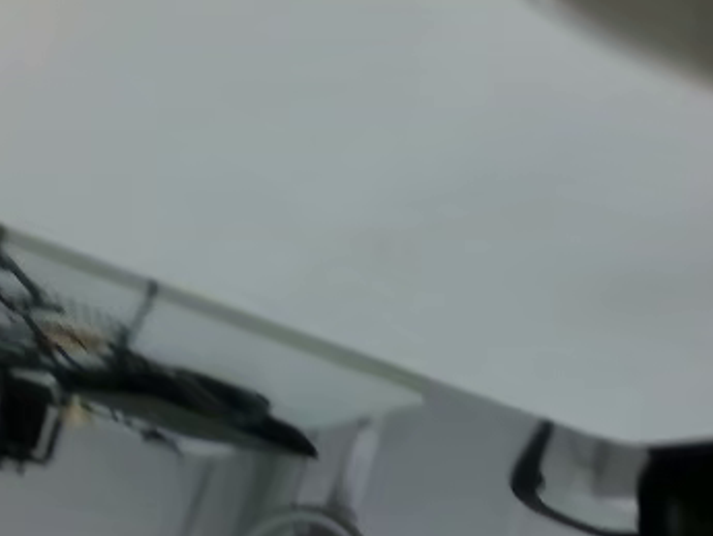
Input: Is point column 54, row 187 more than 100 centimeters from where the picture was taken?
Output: no
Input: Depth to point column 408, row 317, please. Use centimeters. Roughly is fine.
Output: 62 centimeters, roughly.
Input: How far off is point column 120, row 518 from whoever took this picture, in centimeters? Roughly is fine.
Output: Roughly 331 centimeters from the viewpoint.
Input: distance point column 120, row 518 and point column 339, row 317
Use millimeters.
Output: About 2790 millimeters.
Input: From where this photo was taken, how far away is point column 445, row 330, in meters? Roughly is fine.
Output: Roughly 0.62 meters from the viewpoint.
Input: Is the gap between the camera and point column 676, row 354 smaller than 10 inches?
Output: no
